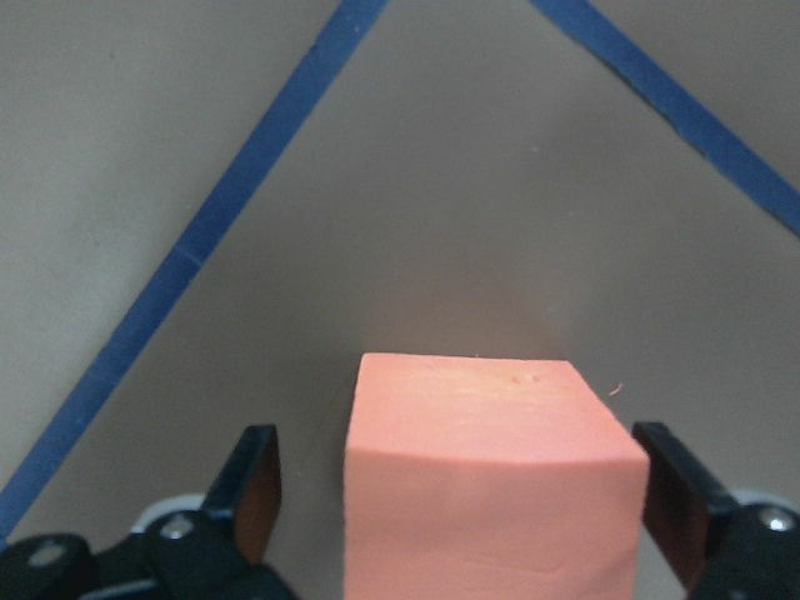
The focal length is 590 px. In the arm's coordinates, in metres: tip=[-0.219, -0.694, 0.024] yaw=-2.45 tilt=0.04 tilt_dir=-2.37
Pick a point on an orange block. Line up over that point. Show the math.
Orange block: at (495, 481)
Where the gripper would land: (452, 440)
Offset right in the image ≈ 0.006 m
Offset up in the image ≈ 0.008 m (as if seen from straight overhead; perspective puts the point's pixel below the landing spot)
Image right, in the arm's axes = (cos(yaw), sin(yaw)) = (cos(-2.45), sin(-2.45)) = (-0.770, -0.638)
Image up, in the arm's axes = (-sin(yaw), cos(yaw)) = (0.638, -0.770)
Move = offset right × image right + offset up × image up = 0.006 × (-0.770, -0.638) + 0.008 × (0.638, -0.770) = (0.000, -0.010) m
Target = tip + move = (-0.219, -0.694) + (0.000, -0.010) = (-0.219, -0.704) m
Distance to move = √(0.000² + (-0.010)²) = 0.010 m
Already lined up (within 0.02 m)? 0.010 < 0.02, so yes
